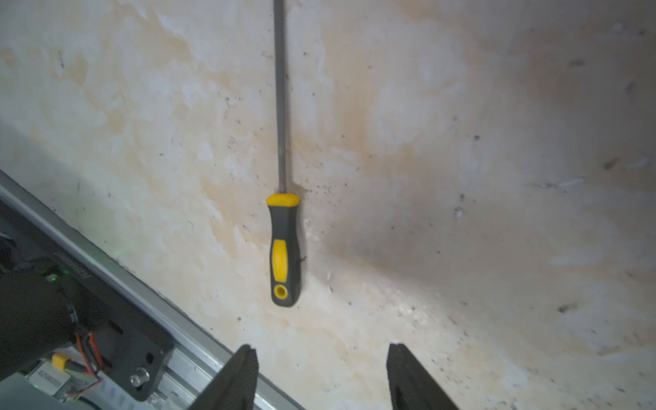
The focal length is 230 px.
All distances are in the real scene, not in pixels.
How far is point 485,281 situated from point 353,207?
72 mm

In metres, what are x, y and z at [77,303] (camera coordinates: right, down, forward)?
(-0.185, 0.063, 0.172)

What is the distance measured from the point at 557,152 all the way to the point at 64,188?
0.996 ft

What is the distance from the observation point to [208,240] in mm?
150

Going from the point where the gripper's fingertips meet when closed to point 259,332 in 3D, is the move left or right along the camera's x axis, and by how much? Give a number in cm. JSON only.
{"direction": "left", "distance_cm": 4.5}

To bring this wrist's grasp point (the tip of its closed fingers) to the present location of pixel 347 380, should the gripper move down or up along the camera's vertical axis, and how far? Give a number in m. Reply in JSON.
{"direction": "down", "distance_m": 0.049}

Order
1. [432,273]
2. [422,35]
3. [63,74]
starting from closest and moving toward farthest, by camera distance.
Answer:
[422,35]
[432,273]
[63,74]

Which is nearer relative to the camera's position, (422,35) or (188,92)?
(422,35)

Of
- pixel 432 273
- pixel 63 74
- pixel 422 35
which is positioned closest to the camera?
pixel 422 35

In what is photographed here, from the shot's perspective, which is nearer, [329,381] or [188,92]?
[188,92]

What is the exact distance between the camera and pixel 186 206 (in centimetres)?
14.8

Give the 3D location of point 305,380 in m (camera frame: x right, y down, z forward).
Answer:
(-0.012, 0.106, 0.156)

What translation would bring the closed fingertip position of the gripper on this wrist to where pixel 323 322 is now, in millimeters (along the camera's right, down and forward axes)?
(-1, 12, 46)

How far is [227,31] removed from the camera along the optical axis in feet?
0.383

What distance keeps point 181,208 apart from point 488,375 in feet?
0.660

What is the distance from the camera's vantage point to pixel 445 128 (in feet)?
0.334

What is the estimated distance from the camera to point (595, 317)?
4.08 inches

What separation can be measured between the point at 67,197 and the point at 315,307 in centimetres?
20.5

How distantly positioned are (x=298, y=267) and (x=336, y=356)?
62mm

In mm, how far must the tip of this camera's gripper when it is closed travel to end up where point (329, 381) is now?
77

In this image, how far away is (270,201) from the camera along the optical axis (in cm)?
12.2

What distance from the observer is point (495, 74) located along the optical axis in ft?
0.305

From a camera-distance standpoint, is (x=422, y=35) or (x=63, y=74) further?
(x=63, y=74)

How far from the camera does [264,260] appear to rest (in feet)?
0.467

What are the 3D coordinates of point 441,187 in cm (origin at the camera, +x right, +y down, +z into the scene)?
(5.5, -1.1, 10.7)

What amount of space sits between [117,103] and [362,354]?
0.693ft

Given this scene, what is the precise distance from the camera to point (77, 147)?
162mm
